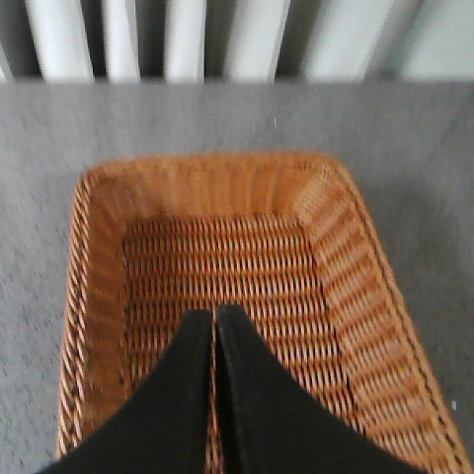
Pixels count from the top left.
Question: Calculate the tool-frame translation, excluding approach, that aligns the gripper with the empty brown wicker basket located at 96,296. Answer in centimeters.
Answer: left 9.3 cm, then down 11.4 cm

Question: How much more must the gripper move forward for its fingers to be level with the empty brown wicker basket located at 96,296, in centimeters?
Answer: about 22.8 cm

